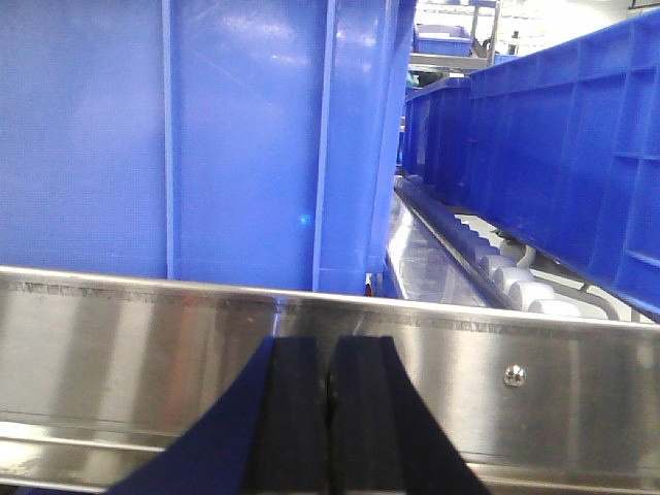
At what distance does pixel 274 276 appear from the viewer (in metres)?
0.231

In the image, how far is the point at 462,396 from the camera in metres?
0.194

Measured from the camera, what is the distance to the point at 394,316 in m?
0.195

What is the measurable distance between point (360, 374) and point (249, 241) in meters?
0.140

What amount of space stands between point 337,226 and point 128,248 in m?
0.093

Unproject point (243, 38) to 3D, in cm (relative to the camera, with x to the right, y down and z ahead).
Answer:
(-2.9, -7.5, 20.5)

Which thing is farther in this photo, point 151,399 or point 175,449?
point 151,399

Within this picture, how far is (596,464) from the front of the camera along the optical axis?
0.226m

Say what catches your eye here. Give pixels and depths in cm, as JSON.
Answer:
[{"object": "blue bin", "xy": [206, 134], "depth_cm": 21.6}]

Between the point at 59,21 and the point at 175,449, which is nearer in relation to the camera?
the point at 175,449

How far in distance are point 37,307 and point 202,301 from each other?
0.255 feet

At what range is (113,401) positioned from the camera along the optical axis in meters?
0.232

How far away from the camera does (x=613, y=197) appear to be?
28.5cm

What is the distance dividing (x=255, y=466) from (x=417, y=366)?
0.543 ft

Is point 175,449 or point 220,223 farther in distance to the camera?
point 220,223

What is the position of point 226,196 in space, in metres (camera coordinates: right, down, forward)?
(-0.040, -0.012, 0.222)

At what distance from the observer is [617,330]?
20.3cm

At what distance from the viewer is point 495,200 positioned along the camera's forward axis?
471 millimetres
